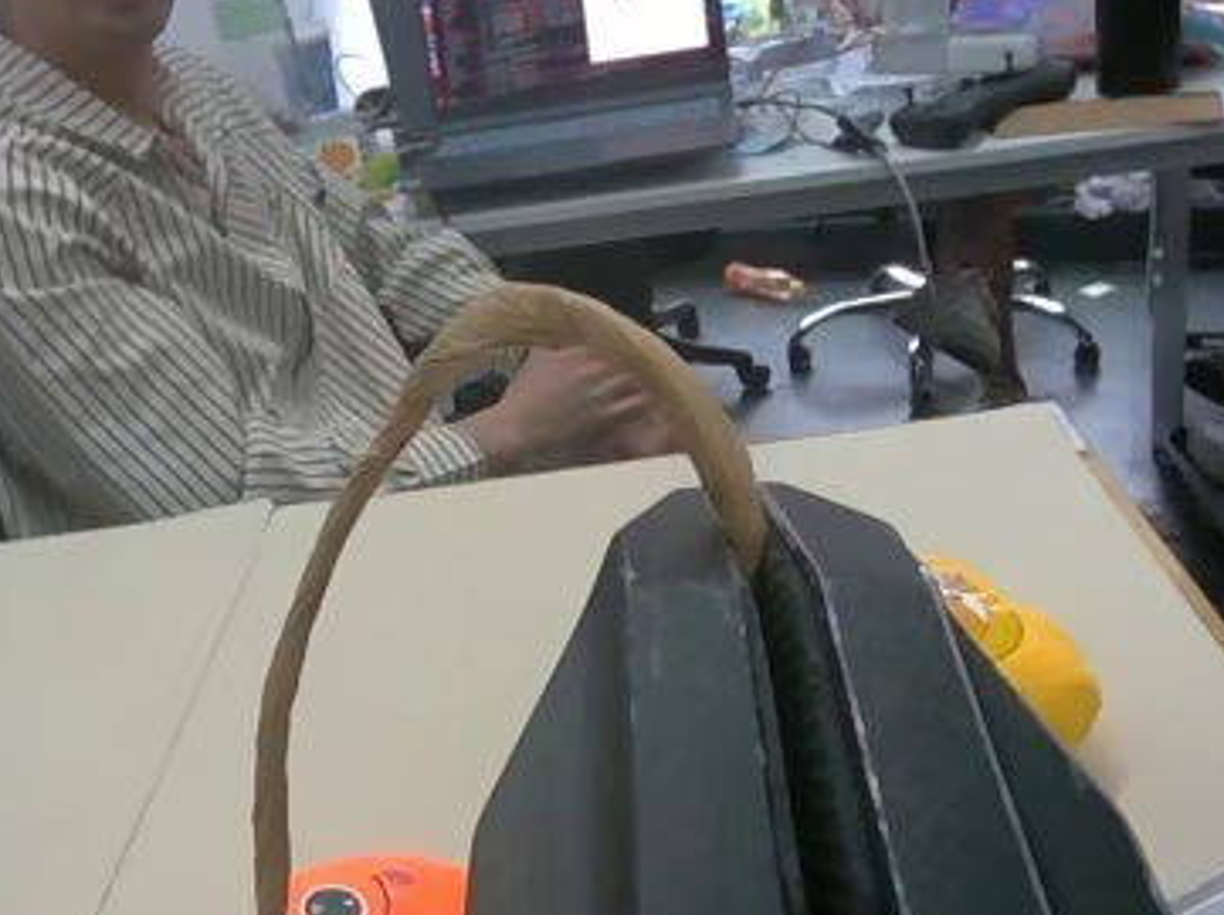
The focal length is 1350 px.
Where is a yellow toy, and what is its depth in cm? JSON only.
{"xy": [1035, 652], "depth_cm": 46.3}
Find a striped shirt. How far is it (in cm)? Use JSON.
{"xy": [161, 323], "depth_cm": 89.7}
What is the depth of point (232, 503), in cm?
90.7
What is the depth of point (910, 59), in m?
1.41
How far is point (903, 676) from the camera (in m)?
0.07
